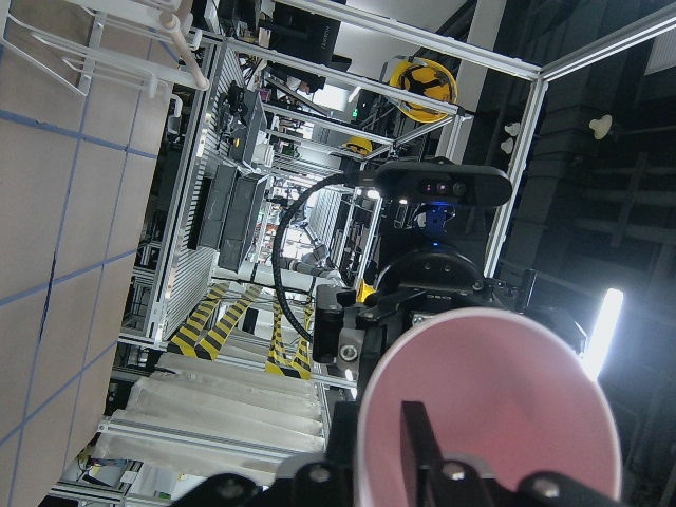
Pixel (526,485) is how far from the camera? approx. 10.4 cm
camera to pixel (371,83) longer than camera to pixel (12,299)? yes
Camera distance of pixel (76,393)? approx. 104.5 cm
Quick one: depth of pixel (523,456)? approx. 16.9 cm
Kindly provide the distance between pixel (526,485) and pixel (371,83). approx. 185.4 cm
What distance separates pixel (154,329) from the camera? approx. 184.6 cm
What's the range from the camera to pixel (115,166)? approx. 95.2 cm
